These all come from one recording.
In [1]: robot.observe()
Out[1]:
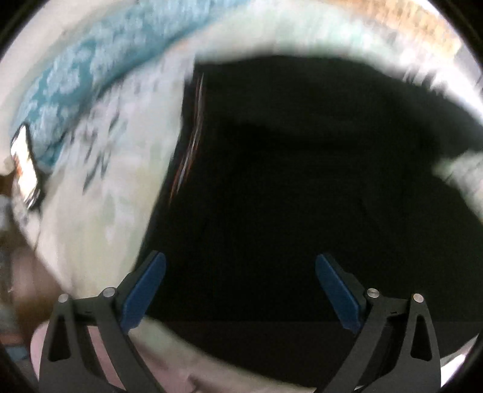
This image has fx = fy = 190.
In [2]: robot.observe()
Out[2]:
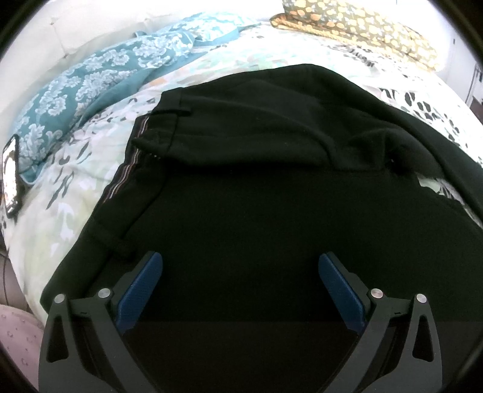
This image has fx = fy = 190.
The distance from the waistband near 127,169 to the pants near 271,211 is fourteen centimetres.
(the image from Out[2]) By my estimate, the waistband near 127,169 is fifteen centimetres from the camera.
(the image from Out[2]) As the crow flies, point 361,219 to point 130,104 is forty centimetres.
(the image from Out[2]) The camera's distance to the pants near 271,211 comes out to twelve centimetres.
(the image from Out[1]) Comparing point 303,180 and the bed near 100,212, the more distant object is the bed near 100,212.
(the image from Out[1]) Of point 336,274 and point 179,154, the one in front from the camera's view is point 336,274.
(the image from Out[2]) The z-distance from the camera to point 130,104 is twenty-eight centimetres.
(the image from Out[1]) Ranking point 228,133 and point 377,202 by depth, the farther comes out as point 228,133.
